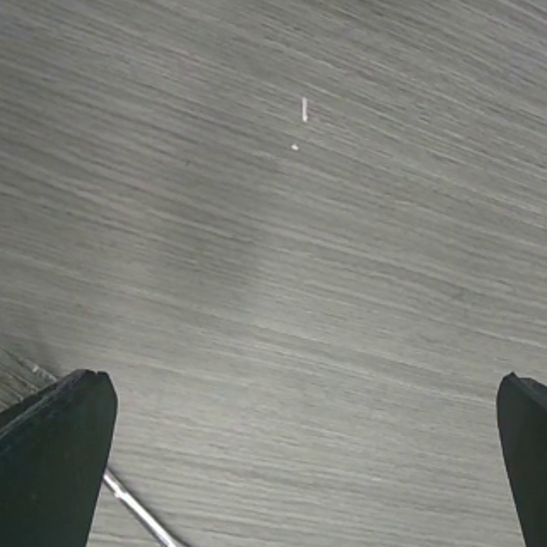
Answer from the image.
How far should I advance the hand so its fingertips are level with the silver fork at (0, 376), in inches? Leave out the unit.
3.0

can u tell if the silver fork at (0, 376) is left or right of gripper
left

